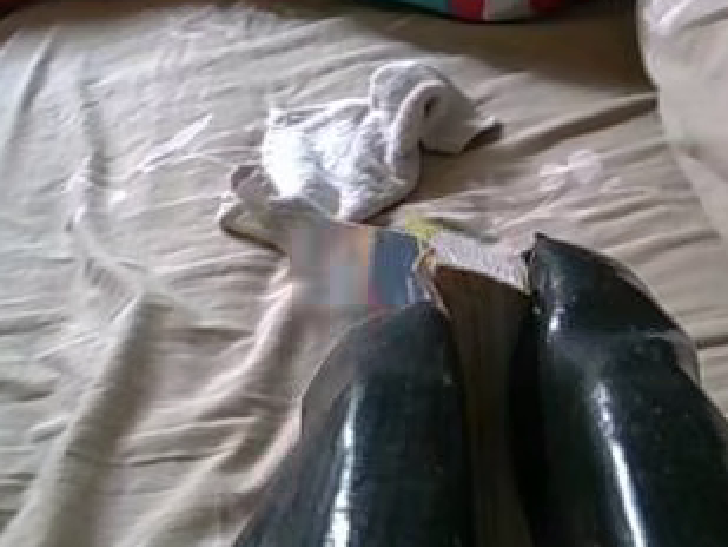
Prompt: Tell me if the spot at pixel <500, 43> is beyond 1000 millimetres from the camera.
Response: Nope

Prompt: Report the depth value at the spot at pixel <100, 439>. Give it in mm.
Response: 491 millimetres, roughly.

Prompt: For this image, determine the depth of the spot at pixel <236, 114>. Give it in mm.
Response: The depth is 743 millimetres.

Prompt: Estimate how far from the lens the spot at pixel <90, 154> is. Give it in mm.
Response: Looks like 752 millimetres.

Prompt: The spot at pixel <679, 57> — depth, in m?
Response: 0.532 metres, roughly.

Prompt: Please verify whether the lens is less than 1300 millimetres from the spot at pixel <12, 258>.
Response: Yep

